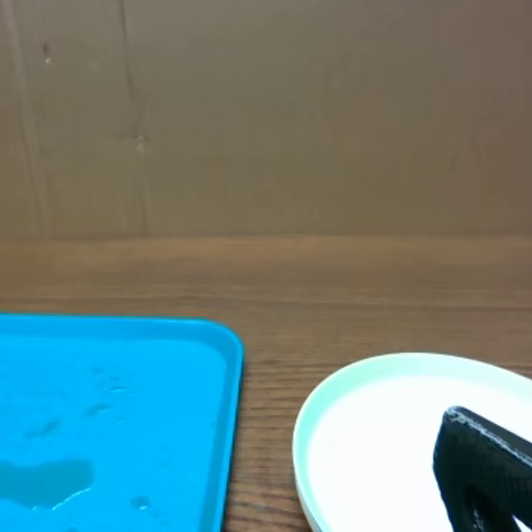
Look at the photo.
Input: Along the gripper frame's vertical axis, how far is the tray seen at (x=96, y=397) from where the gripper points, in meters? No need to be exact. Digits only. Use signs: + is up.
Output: -0.18
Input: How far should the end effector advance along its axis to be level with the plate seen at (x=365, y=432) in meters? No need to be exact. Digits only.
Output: 0.16
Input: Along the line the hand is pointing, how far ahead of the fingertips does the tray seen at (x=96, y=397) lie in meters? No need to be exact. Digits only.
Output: 0.22
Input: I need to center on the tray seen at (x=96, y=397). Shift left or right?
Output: left
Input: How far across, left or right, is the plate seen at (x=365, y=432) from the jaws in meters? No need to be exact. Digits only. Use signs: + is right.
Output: +0.10
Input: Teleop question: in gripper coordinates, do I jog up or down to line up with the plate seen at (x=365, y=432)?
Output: down
